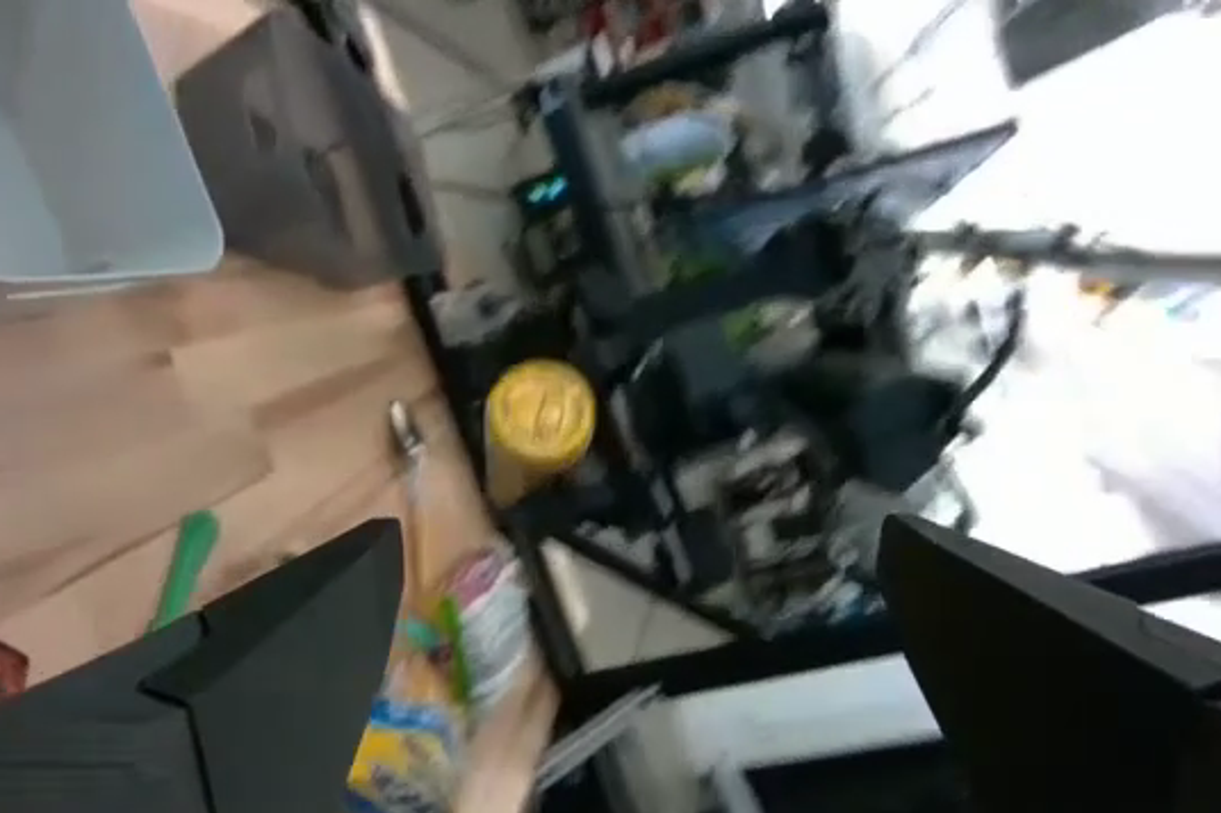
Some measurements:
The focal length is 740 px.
### Determine the physical width of the yellow lid.
[1] 0.049 m
[2] 0.074 m
[3] 0.032 m
[4] 0.021 m
1

